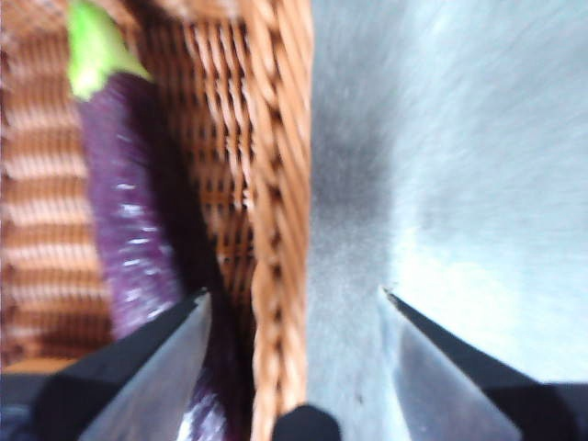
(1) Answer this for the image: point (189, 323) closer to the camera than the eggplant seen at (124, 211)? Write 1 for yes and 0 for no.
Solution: 1
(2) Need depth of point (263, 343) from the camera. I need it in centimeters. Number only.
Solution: 12.7
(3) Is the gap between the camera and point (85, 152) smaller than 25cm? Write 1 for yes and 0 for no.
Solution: 1
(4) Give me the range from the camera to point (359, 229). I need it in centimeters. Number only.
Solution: 17.0
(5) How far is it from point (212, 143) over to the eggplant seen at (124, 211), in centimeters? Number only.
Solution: 4.2
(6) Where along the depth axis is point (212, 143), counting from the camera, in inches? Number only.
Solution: 6.4
